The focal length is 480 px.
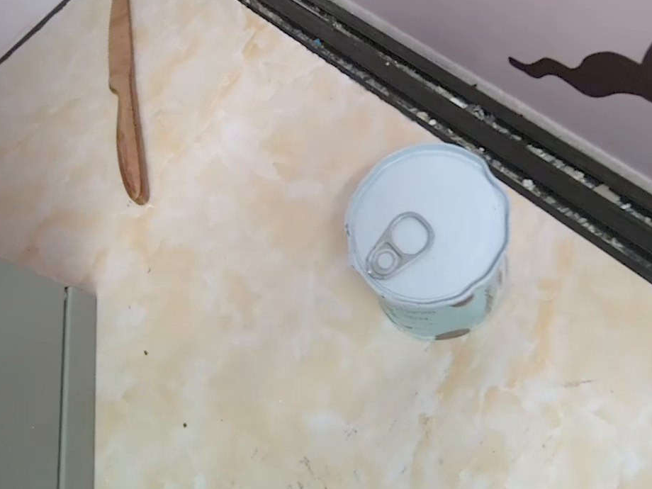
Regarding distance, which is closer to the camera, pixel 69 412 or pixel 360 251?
pixel 360 251

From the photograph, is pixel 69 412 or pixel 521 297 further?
pixel 69 412

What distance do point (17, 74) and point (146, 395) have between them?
0.30 m

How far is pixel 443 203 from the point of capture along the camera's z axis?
0.21 meters

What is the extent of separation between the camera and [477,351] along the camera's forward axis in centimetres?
23.7

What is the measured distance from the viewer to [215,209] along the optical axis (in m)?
0.33

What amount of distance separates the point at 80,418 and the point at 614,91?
350 millimetres

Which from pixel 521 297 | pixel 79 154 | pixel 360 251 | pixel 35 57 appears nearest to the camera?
pixel 360 251

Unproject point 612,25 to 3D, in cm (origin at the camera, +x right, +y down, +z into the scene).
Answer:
(14.6, -10.4, 23.0)

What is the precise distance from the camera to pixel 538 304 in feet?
0.77

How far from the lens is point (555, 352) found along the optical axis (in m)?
0.22

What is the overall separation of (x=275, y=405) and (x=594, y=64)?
25.3cm

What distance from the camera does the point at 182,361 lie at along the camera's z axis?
0.959 feet

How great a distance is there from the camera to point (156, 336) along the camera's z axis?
0.30m

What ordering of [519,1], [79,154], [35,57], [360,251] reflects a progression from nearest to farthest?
[360,251] < [519,1] < [79,154] < [35,57]

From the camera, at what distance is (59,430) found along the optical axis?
0.906 ft

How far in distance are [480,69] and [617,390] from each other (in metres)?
0.23

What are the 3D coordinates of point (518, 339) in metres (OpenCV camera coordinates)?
(0.100, 0.046, 0.232)

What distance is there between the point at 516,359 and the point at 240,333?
0.16 m

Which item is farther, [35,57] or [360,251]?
[35,57]

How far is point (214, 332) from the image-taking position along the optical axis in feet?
0.96

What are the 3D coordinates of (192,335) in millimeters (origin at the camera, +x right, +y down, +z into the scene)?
(-77, 52, 297)

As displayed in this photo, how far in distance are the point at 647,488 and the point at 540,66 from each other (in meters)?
0.23
